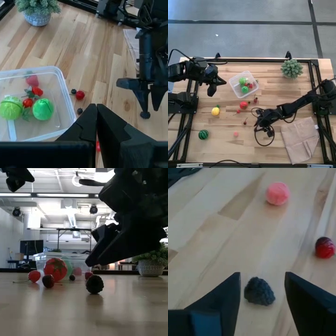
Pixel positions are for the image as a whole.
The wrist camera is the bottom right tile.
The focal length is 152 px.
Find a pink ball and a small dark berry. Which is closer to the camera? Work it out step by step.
Pink ball: at (278, 192), depth ≈ 18.6 cm
Small dark berry: at (259, 292), depth ≈ 12.5 cm
Comparison: 12.5 < 18.6
Closer to the camera: small dark berry
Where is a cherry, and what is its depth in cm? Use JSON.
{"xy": [324, 247], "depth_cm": 15.0}
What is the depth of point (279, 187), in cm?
18.6
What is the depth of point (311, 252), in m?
0.163
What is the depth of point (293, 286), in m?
0.088
